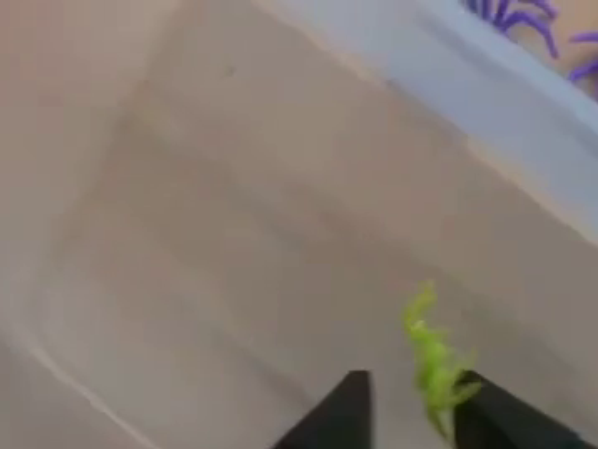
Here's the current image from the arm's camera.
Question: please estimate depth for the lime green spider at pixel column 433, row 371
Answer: The distance between the lens and the lime green spider at pixel column 433, row 371 is 11.7 cm.

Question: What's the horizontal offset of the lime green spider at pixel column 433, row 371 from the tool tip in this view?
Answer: The left/right displacement of the lime green spider at pixel column 433, row 371 relative to the tool tip is 0.4 cm right.

